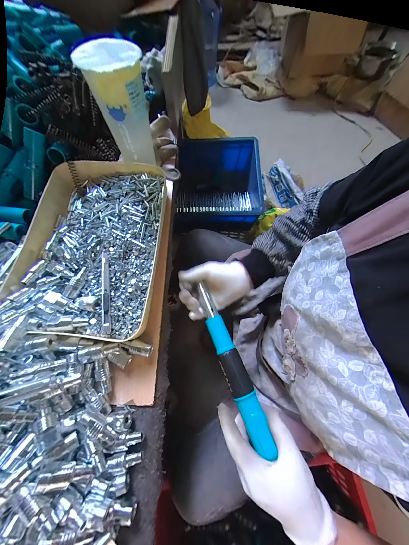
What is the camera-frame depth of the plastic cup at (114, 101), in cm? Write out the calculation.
Edges: (91, 40), (156, 164)
Real span across the view ≈ 23.8 cm
Span in the image = √((156 - 91)² + (164 - 40)²) = 140 px
Focal length ≈ 180 px
Distance = focal length · real span / span in the image = 180 · 23.8 / 140 = 30.6 cm
